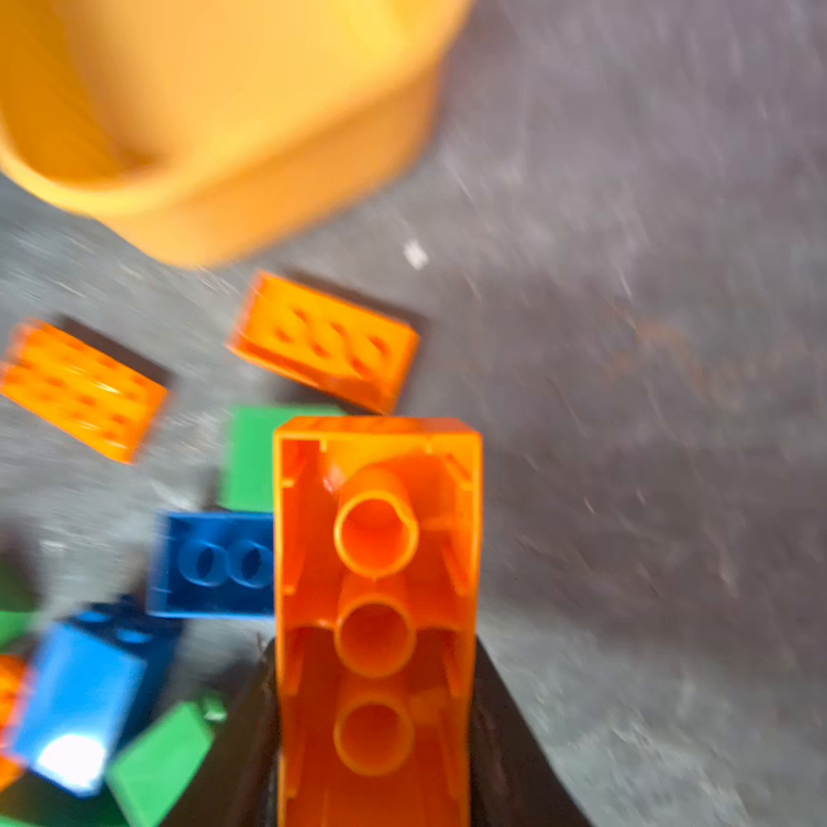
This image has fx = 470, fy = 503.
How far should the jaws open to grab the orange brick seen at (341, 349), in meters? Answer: Maybe 0.033 m.
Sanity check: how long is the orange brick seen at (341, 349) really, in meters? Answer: 0.067 m end to end.
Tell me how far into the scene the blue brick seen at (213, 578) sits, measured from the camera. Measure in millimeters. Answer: 157 mm, roughly.
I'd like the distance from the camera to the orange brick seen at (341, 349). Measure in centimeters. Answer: It's 17.6 cm away.
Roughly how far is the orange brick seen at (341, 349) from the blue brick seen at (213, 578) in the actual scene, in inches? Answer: My estimate is 3.5 in.
